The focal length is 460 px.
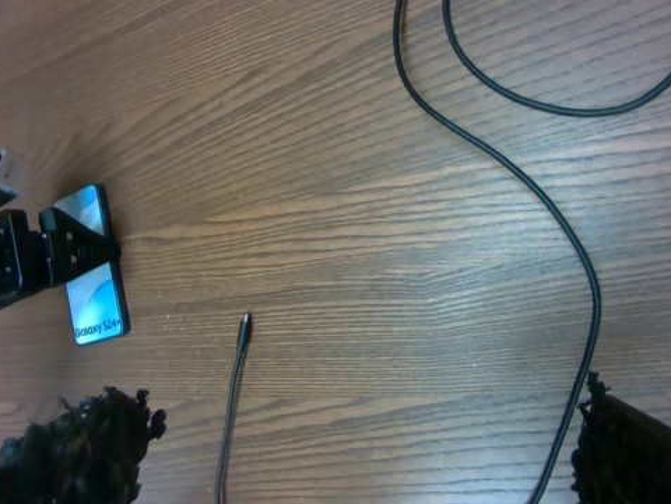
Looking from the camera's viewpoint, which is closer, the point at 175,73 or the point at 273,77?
the point at 273,77

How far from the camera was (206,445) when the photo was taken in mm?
424

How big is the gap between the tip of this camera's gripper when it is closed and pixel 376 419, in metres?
0.272

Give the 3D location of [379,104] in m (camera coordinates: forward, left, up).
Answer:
(0.346, -0.034, 0.113)

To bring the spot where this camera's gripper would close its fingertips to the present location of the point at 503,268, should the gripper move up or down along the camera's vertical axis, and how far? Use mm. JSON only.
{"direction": "up", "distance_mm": 23}

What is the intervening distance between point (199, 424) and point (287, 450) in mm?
96

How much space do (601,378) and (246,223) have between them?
0.296 meters

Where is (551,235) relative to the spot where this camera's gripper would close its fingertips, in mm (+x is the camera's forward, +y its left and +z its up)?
(197, -137, 45)

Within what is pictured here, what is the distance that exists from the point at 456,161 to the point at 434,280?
0.286 ft

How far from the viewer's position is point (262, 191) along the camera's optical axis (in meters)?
0.395

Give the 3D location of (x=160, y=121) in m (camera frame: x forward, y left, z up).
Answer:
(0.447, 0.168, 0.126)

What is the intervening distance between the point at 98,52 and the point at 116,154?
4.44 inches

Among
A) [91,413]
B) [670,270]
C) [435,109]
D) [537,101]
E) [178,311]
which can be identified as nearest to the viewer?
[91,413]

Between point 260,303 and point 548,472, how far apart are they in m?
0.253

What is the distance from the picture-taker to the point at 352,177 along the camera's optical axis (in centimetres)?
35.6

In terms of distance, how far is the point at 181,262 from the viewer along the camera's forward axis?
0.436m

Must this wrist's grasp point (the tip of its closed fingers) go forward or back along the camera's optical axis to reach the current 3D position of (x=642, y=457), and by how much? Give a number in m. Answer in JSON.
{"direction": "back", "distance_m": 0.023}

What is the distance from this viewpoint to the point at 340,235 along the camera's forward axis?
1.185ft

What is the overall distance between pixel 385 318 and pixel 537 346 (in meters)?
0.110

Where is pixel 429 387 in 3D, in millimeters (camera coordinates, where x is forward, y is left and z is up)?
(329, -70, -99)

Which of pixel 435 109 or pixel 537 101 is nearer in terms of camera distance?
pixel 537 101

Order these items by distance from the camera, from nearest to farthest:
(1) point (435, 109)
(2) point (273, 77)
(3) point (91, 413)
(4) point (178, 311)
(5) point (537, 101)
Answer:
(3) point (91, 413) → (5) point (537, 101) → (1) point (435, 109) → (2) point (273, 77) → (4) point (178, 311)

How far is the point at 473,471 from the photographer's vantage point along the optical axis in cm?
31.5

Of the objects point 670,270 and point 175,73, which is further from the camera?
point 175,73

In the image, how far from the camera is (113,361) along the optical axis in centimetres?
47.7

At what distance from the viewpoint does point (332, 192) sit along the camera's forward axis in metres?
0.365

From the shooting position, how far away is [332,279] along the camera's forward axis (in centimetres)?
36.5
